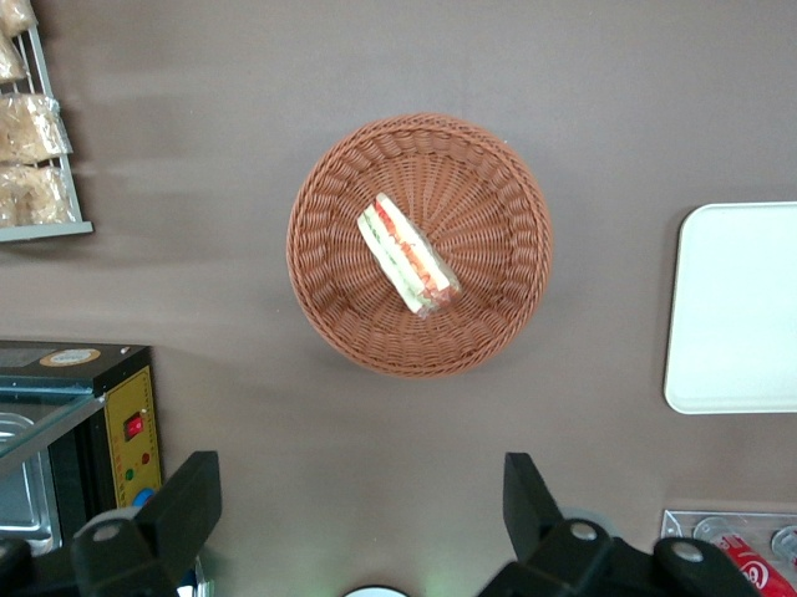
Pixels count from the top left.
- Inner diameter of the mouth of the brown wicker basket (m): 0.274
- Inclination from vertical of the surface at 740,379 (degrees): 90
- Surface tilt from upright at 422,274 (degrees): 57
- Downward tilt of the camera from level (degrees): 77
